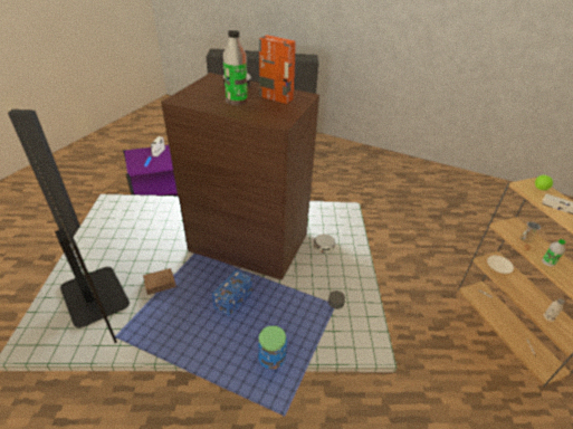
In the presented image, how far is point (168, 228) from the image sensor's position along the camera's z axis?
1620 mm

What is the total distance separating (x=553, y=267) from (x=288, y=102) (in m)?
1.651

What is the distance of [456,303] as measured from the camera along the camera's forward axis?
246.3 cm

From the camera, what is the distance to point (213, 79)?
131.2 cm

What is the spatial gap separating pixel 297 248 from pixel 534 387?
1595mm

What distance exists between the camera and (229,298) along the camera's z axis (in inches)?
49.30

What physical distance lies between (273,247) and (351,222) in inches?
19.17

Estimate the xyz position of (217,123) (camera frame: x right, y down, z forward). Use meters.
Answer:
(-0.193, -0.254, 1.123)

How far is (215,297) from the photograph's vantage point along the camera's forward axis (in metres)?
1.273

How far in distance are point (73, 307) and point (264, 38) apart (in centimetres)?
101.6

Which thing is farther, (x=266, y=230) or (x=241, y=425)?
(x=241, y=425)

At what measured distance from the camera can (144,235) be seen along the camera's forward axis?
1584 mm

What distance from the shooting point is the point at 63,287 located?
53.25 inches

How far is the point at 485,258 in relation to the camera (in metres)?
2.367

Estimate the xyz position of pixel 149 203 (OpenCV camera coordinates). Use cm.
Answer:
(-59.3, -4.5, 174.2)

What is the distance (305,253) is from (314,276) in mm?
126

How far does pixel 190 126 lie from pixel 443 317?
195.2 cm

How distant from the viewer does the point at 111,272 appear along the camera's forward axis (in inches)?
55.64

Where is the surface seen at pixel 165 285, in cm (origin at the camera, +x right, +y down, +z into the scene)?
(-40.8, 24.1, 135.3)
